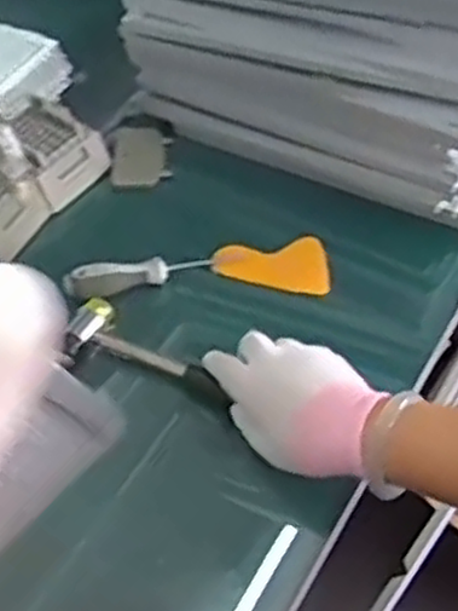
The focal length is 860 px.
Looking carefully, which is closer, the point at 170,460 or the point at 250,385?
the point at 250,385

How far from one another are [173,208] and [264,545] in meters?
0.367

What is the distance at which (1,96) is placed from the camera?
85.5 centimetres

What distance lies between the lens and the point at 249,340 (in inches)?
26.23

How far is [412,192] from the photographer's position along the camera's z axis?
2.583ft

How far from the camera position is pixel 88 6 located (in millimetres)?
1278

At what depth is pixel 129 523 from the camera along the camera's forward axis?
0.727 meters

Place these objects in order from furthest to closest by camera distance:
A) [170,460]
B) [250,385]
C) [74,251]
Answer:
[74,251] → [170,460] → [250,385]

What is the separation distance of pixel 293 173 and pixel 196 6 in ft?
0.594

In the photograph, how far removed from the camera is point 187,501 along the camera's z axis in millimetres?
728

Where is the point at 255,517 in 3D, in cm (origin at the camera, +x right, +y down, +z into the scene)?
(2.3, 18.1, 72.3)

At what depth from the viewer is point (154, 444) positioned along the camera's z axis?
0.718 m

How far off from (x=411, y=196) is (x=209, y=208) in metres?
0.218

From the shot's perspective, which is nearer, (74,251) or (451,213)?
(451,213)

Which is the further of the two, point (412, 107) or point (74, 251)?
point (74, 251)

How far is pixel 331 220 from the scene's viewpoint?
0.863 metres

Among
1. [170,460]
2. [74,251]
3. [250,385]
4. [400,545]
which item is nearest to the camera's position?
[250,385]

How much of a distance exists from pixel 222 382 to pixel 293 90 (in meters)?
0.283

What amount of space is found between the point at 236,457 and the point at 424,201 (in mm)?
288

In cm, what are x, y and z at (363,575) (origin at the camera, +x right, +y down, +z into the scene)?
(13.2, 26.6, 82.4)

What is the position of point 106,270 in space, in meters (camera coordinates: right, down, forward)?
(-0.105, -0.029, 0.758)

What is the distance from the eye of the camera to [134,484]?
0.723 m

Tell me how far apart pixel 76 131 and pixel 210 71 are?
5.61 inches
